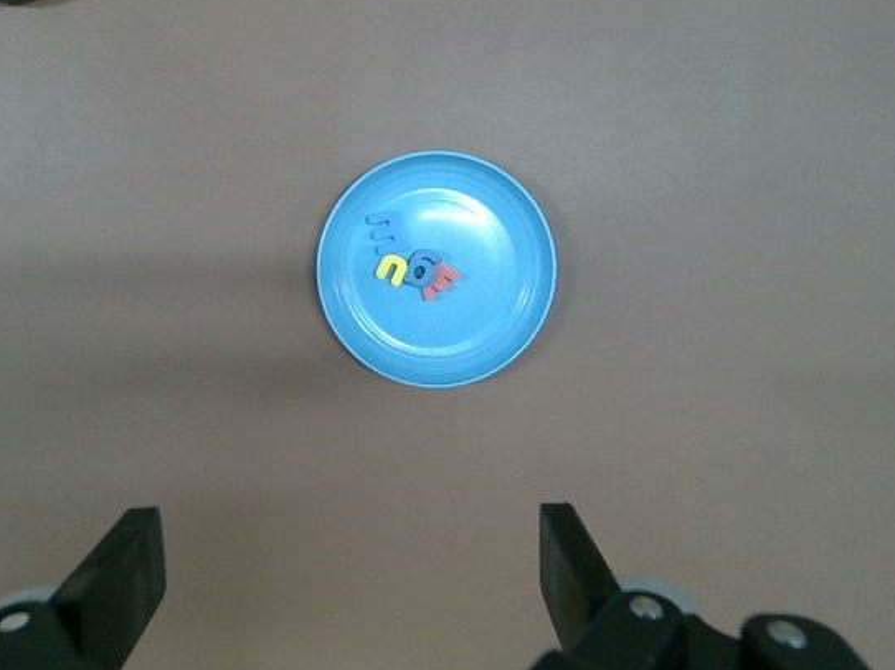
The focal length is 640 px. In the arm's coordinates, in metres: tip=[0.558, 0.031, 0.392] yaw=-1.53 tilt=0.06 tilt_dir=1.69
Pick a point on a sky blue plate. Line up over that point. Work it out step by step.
Sky blue plate: at (436, 254)
Where the gripper would land: (405, 296)
Offset right in the picture: about 0.026 m
Offset up in the picture: about 0.035 m
Picture right, in the arm's axes = (cos(yaw), sin(yaw)) = (cos(-1.53), sin(-1.53)) = (0.041, -0.999)
Picture up, in the arm's axes = (-sin(yaw), cos(yaw)) = (0.999, 0.041)
Move = offset right * picture right + offset up * picture up = 0.026 * (0.041, -0.999) + 0.035 * (0.999, 0.041) = (0.036, -0.025) m
Goal = tip + move = (0.558, 0.031) + (0.036, -0.025) = (0.594, 0.006) m
Length of the move = sqrt(0.036^2 + (-0.025)^2) = 0.044 m
Lined up already (within 0.02 m)? 0.044 >= 0.02, so no
